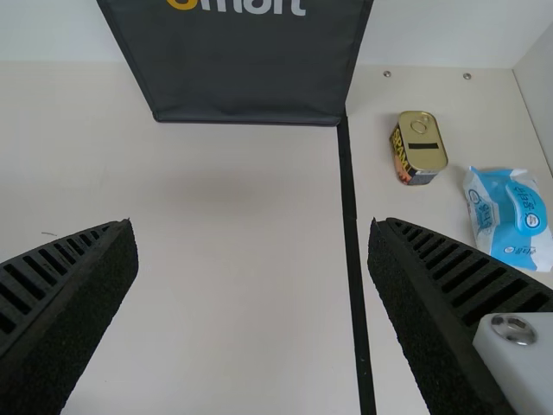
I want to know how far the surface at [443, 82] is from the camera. 587 millimetres
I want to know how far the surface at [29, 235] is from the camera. 457 millimetres
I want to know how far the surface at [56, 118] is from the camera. 542 millimetres
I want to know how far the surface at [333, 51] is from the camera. 421 millimetres
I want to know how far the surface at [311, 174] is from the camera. 503 millimetres
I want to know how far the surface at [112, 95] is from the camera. 563 millimetres
